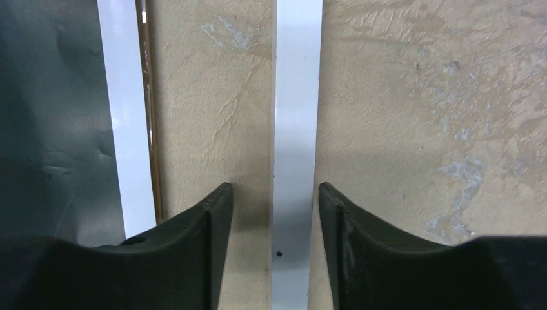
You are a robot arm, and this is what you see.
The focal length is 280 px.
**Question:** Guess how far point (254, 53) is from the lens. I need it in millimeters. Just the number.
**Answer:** 141

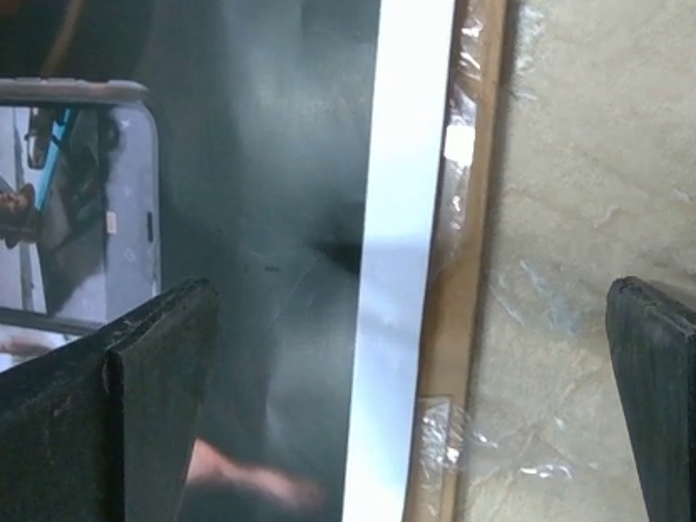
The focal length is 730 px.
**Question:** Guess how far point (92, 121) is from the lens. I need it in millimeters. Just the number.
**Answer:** 191

